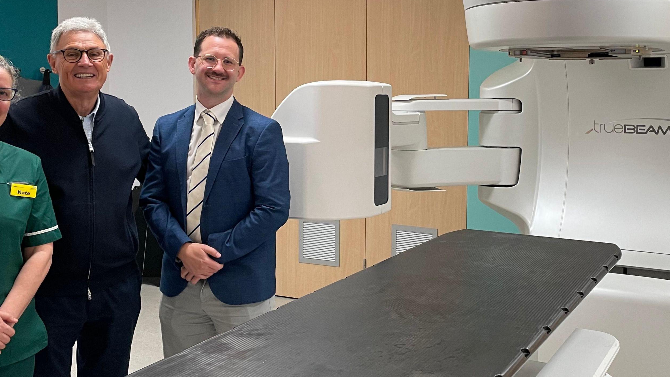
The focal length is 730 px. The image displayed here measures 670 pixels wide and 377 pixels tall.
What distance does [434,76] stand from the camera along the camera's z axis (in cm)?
346

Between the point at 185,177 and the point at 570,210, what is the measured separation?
1.04 metres

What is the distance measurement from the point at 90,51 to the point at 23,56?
2487 mm

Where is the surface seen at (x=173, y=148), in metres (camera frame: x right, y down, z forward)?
(-0.40, -0.10, 1.86)

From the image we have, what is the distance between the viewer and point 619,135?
1925 millimetres

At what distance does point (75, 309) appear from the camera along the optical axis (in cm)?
174

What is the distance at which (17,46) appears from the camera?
388 centimetres

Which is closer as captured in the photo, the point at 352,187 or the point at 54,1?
the point at 352,187

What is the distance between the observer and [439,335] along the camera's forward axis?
1.08 metres

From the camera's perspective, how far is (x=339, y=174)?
5.35 ft

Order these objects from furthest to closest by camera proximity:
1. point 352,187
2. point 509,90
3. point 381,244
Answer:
point 381,244 > point 509,90 > point 352,187

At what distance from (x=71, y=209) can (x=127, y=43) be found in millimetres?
2803

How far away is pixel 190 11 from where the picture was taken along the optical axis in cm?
408

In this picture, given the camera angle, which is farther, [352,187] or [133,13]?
[133,13]

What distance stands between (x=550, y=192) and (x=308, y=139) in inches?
30.9

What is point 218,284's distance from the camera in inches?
71.4

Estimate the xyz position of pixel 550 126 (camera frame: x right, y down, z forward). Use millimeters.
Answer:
(608, -176, 2021)

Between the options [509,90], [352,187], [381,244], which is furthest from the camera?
[381,244]

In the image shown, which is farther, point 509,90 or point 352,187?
point 509,90

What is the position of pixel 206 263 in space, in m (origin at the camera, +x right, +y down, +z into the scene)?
(-0.30, 0.18, 1.76)

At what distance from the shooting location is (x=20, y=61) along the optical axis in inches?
154

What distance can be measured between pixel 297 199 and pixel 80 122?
1.76ft

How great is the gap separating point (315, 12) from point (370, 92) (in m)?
2.26
